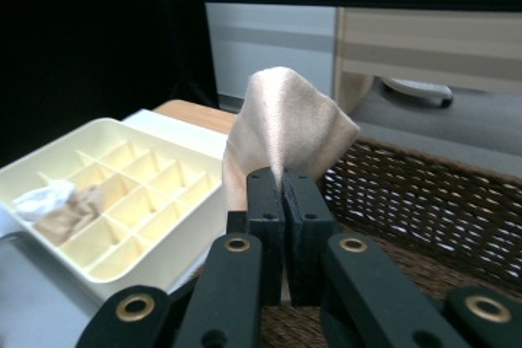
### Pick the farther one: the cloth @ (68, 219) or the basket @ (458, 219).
the cloth

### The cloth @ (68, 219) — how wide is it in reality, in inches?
1.4 in

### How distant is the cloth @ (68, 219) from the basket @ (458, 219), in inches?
16.3 in

